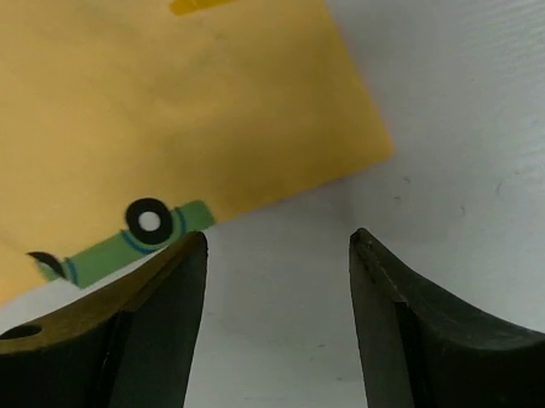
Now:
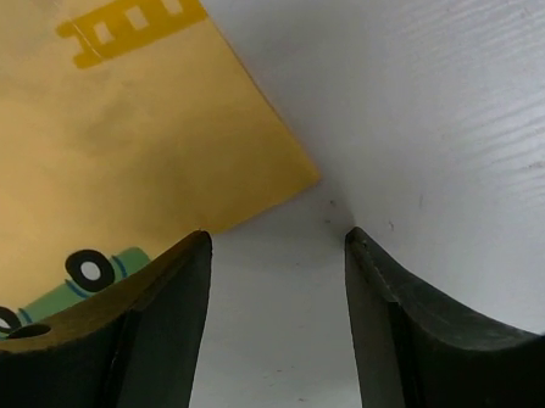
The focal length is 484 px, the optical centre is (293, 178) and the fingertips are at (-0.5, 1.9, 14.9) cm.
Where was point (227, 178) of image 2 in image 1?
[302, 143]
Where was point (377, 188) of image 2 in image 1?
[454, 169]
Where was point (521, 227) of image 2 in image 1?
out of view
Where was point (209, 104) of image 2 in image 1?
[296, 64]
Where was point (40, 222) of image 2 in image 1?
[110, 167]
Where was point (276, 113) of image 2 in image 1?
[362, 82]
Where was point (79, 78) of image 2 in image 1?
[173, 24]
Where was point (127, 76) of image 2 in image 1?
[219, 27]
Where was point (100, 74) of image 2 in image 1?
[194, 23]
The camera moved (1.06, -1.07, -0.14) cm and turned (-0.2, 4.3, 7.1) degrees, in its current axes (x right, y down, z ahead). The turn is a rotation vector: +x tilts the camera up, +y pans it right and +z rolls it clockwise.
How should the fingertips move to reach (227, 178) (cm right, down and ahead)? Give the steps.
Match in image 1: (302, 143)
Lens distortion: small
Without the rotation = (302, 143) rotated by (0.2, -4.3, -7.1) degrees = (261, 143)
Disparity in y = 143 - 178 = -35 px
Pixels from centre = 143 - 178 = -35 px
Depth = (focal length · move down - pixels from centre · move ahead) / disparity = (484 · (-1.07) - (-35) · (-0.14)) / (-35) = (-517.88 - 4.9) / (-35) = -522.78 / (-35) = 14.9 cm
Right of the camera = (x - centre x) · depth / focal length = (227 - 293) · 14.9 / 484 = -2.0 cm
Down from the camera = (y - centre y) · depth / focal length = (178 - 178) · 14.9 / 484 = 0.0 cm
Offset = (right, down, depth) - fingertips = (-2.0, 0.0, 14.9) - (-0.5, 1.9, 14.9) = (-1.5, -1.9, 0.0) cm
Between the fingers? maybe
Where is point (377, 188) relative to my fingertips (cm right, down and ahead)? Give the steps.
Match in image 1: (454, 169)
Lens distortion: small
Without the rotation = (454, 169) rotated by (0.2, -4.3, -7.1) degrees = (412, 150)
Disparity in y = 150 - 188 = -38 px
Pixels from centre = 150 - 178 = -28 px
Depth = (focal length · move down - pixels from centre · move ahead) / disparity = (484 · (-1.07) - (-28) · (-0.14)) / (-38) = (-517.88 - 3.92) / (-38) = -521.8 / (-38) = 13.7 cm
Right of the camera = (x - centre x) · depth / focal length = (377 - 293) · 13.7 / 484 = 2.4 cm
Down from the camera = (y - centre y) · depth / focal length = (188 - 178) · 13.7 / 484 = 0.3 cm
Offset = (right, down, depth) - fingertips = (2.4, 0.3, 13.7) - (-0.5, 1.9, 14.9) = (2.9, -1.6, -1.2) cm
Between the fingers? no
